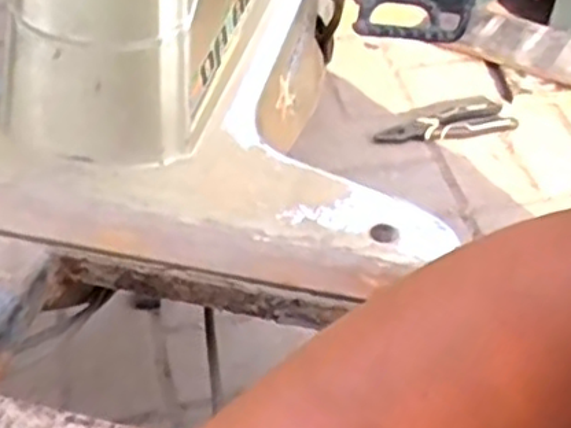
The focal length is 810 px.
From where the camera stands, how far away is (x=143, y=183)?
52.3 cm

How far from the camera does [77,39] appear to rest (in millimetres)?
523

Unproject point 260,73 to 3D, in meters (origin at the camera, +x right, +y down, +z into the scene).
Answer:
(-0.020, -0.109, 0.627)

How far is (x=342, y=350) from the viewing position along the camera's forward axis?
27.5 centimetres

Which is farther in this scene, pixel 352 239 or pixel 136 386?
pixel 136 386

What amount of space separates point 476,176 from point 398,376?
2.565 feet

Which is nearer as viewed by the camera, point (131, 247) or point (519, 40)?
point (131, 247)

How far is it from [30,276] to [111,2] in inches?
7.09

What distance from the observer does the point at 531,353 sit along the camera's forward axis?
264mm

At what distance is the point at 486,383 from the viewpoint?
0.262m

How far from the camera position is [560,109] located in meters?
1.084

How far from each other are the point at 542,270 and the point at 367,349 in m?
0.065

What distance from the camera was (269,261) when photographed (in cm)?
47.6

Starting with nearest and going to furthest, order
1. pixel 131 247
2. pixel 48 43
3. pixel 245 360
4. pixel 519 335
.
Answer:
pixel 519 335
pixel 131 247
pixel 48 43
pixel 245 360

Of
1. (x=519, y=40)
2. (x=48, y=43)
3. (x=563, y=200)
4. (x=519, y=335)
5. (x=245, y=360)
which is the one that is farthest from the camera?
(x=519, y=40)

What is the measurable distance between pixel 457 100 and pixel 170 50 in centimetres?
66.2

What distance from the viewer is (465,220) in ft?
3.207

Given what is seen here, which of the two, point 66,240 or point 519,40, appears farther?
point 519,40

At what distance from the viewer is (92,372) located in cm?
84.3

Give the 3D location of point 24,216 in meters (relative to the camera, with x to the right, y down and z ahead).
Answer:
(-0.165, 0.001, 0.511)

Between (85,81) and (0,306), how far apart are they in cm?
16.1

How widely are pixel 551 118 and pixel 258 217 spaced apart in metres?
0.703

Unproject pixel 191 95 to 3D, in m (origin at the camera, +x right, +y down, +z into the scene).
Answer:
(-0.062, -0.078, 0.534)
